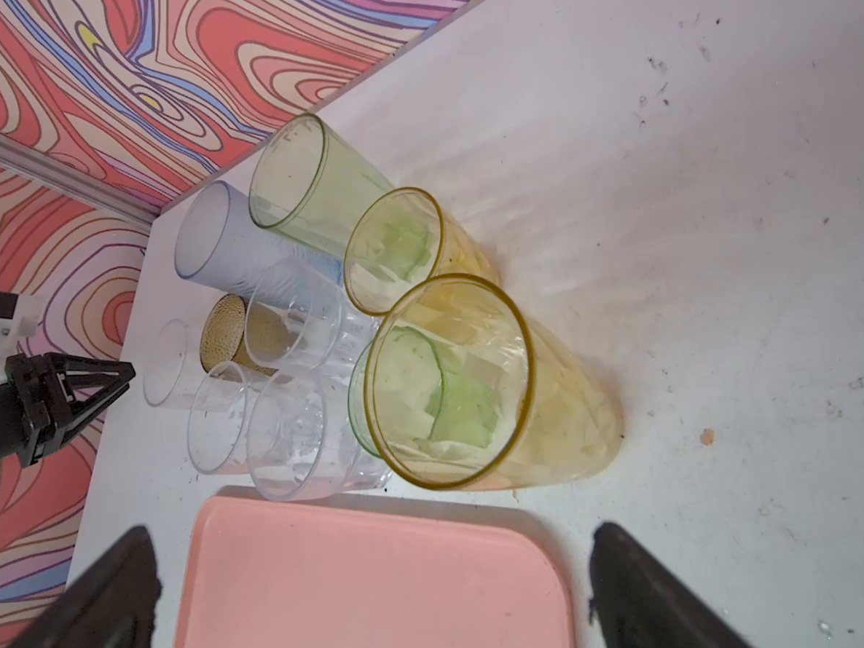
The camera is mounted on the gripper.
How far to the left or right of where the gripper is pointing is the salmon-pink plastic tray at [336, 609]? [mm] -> Left by 18 millimeters.
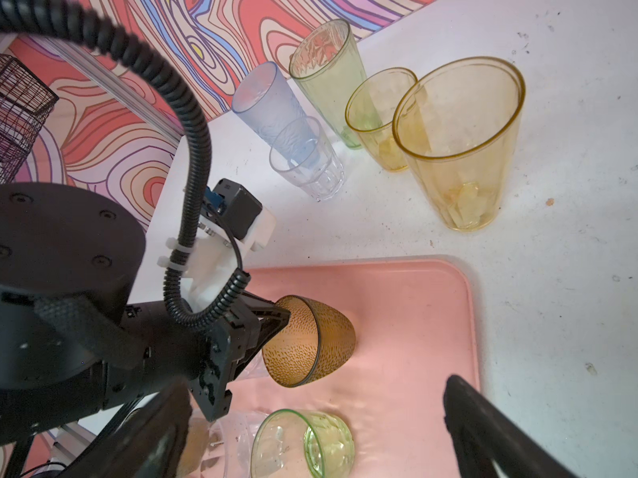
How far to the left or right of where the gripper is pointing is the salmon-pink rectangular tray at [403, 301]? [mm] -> Right by 101 millimeters.
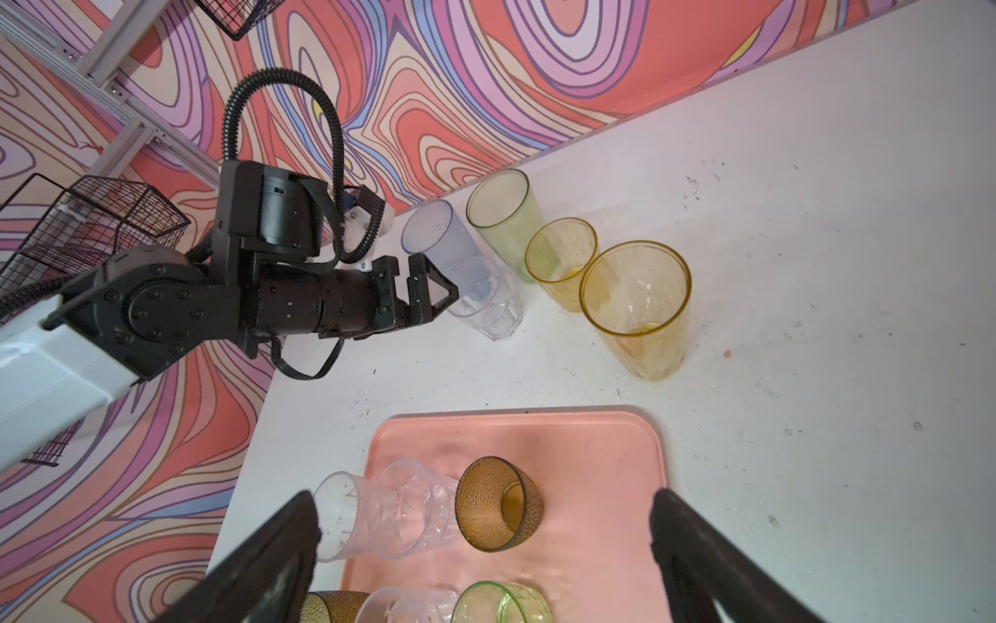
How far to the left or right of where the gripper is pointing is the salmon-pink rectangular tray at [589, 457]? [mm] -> Right by 120 millimeters.
